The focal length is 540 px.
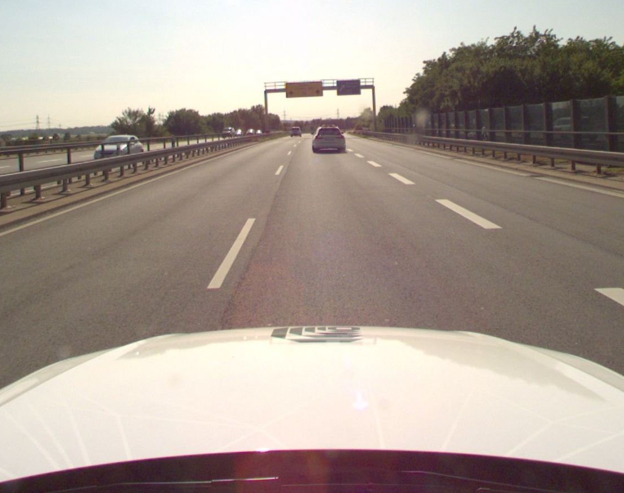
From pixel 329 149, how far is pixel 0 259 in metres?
23.8

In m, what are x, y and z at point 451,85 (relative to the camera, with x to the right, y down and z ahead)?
(15.30, -17.23, 57.47)

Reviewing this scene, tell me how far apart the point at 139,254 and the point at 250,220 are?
101 inches

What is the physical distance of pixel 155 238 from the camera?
25.6 feet

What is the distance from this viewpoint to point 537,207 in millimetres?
9761

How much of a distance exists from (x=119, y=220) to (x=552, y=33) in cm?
6683

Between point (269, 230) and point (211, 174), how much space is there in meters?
10.3

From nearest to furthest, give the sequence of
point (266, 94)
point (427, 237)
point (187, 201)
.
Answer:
point (427, 237), point (187, 201), point (266, 94)

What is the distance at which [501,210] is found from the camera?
951 centimetres

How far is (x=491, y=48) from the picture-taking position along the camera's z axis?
6643cm

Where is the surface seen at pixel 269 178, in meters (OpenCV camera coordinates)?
(-1.30, -2.05, 16.35)

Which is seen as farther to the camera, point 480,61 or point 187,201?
point 480,61

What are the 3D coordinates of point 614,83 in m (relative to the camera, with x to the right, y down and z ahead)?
(32.87, -17.34, 56.81)

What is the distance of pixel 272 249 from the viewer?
6.89 metres

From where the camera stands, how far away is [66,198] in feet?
38.8

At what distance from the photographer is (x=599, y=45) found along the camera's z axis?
204ft

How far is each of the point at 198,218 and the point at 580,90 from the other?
183 feet

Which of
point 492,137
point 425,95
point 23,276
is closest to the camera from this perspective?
point 23,276

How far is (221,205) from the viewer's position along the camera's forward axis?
35.9 feet

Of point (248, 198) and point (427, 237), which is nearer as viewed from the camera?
point (427, 237)

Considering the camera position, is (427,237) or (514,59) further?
(514,59)

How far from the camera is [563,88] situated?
5511 centimetres

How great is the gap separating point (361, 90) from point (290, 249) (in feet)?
230
